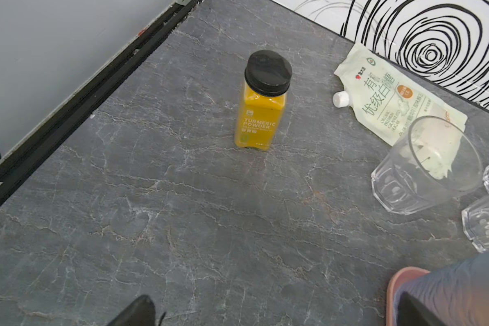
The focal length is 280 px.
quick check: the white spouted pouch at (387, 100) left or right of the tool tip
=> For the white spouted pouch at (387, 100), it's right.
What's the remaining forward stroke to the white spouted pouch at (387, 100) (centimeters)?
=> Around 33.5 cm to go.
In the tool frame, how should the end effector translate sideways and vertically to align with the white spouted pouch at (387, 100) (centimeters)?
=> The gripper should go 16.9 cm to the right and 3.5 cm down.
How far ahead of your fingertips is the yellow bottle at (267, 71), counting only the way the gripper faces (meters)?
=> 0.189 m or so.
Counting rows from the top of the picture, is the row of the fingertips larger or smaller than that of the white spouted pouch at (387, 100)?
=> The row number is larger for the fingertips.
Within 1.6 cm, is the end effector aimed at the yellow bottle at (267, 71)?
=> no
